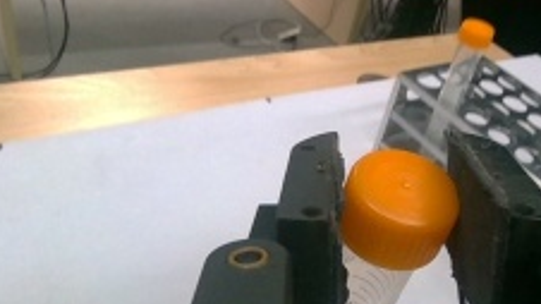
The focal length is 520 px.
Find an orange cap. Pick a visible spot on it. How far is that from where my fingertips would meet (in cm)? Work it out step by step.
Where the fingertips would meet: pixel (386, 179), depth ≈ 11.2 cm
Orange cap: pixel (400, 204), depth ≈ 9.8 cm
Ahead = object depth − fingertip depth = 9.8 − 11.2 = -1.4 cm
Right of the fingertips ≈ 0.2 cm
Down from the fingertips ≈ 0.5 cm
Total distance = √(ahead² + right² + down²) = √((-1.4)² + 0.2² + 0.5²) = 1.5 cm
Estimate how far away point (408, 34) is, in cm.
162.7
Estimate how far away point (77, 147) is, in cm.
34.7
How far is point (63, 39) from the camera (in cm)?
163.2
